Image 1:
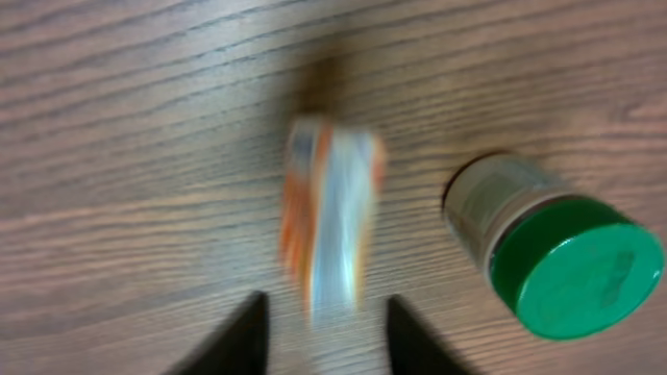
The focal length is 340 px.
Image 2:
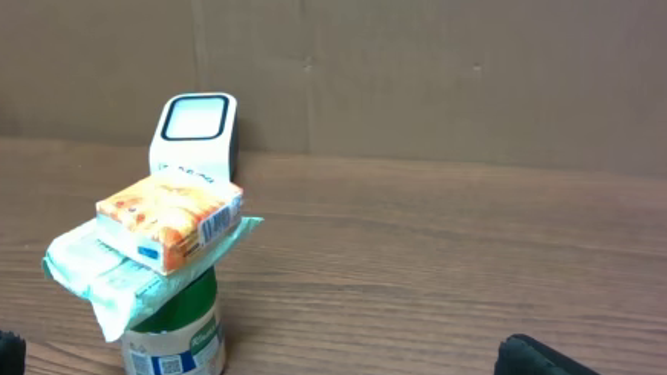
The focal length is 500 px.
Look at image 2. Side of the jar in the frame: left.
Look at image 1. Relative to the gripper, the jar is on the right.
